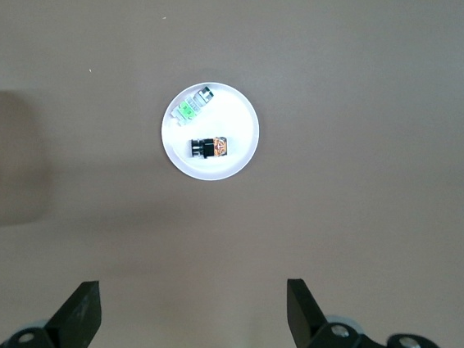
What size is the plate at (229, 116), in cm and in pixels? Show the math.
Physical span ≈ 18.5 cm
Opposite edges: (210, 82), (210, 179)
Span in pixels = 179 - 82 = 97 px
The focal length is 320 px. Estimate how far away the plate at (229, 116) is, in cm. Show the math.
Distance = focal length · physical span / span in pixels = 320 · 18.5 / 97 = 61.0 cm
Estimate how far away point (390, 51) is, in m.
0.614
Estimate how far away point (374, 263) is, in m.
0.685
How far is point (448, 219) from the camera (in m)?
0.679
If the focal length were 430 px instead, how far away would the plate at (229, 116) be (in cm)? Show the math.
Distance = focal length · physical span / span in pixels = 430 · 18.5 / 97 = 82.0 cm
